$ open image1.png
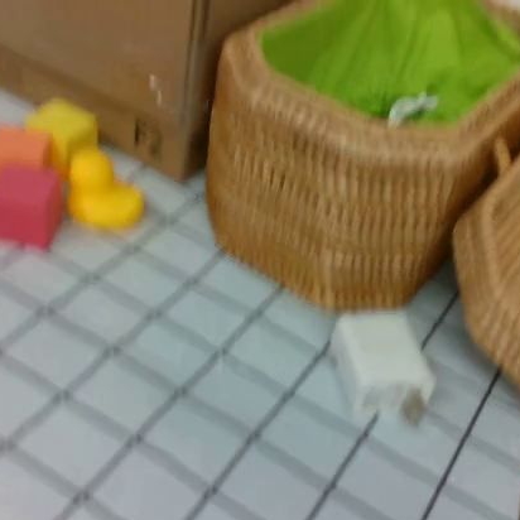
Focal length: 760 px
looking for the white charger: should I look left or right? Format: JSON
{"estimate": "right"}
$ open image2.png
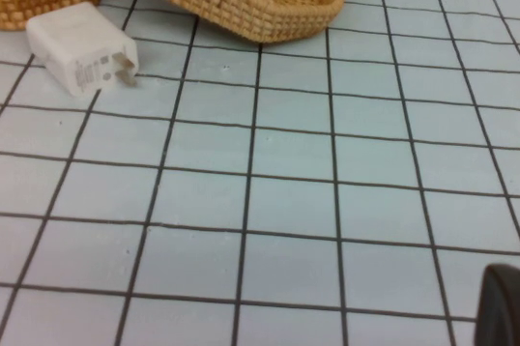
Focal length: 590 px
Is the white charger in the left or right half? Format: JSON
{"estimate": "left"}
